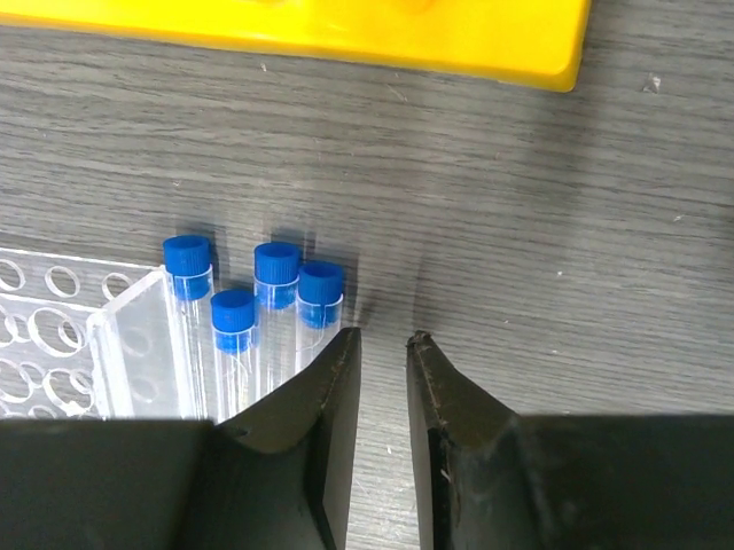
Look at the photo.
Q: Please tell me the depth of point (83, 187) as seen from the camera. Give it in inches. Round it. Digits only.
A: 6
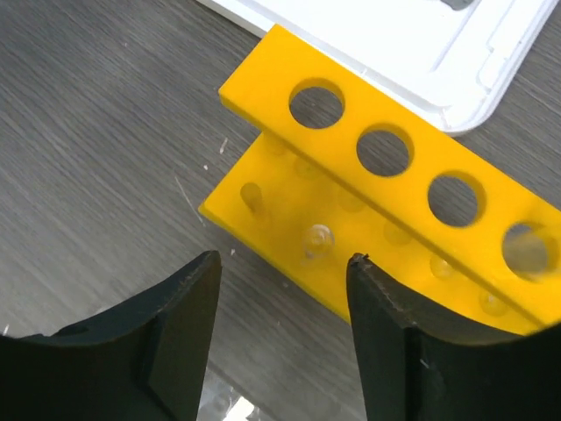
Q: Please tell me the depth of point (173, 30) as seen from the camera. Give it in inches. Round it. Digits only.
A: 10
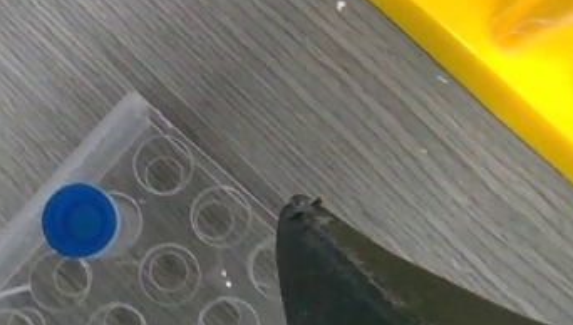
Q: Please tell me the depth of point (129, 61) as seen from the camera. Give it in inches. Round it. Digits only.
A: 8
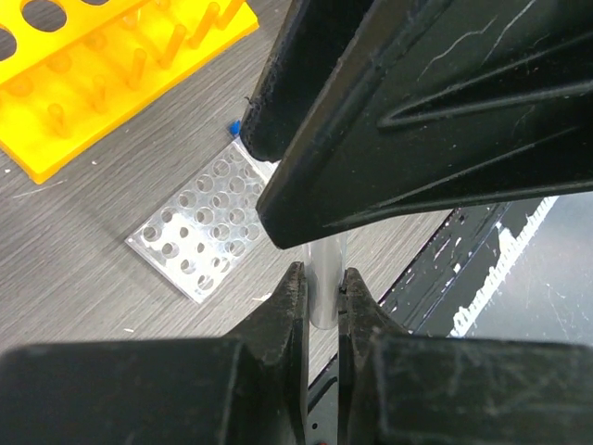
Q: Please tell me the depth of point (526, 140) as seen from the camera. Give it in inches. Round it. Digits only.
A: 3
